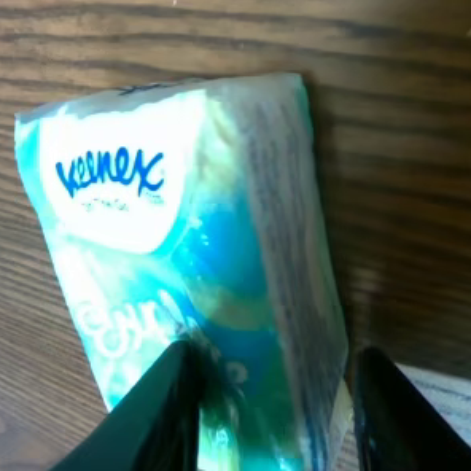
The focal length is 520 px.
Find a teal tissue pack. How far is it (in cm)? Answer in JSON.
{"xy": [169, 169], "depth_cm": 7.6}
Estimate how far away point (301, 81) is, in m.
0.094
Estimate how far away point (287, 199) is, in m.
0.085
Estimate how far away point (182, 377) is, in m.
0.079
